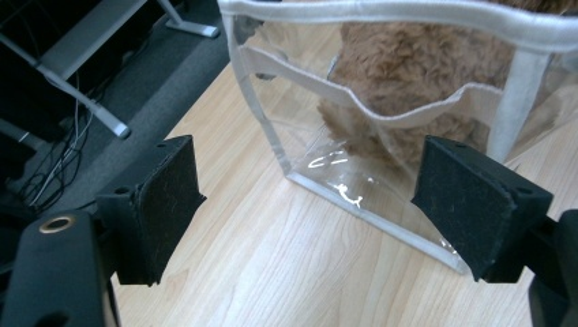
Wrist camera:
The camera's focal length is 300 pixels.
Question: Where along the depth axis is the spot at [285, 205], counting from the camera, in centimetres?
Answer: 33.5 centimetres

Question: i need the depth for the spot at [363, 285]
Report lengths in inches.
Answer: 10.6 inches

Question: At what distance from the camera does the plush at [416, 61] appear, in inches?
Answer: 7.7 inches

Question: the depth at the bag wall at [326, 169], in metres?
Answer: 0.335 metres

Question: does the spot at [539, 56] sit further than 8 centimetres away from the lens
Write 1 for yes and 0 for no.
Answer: 1

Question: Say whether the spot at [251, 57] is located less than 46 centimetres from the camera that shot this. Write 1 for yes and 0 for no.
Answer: 1

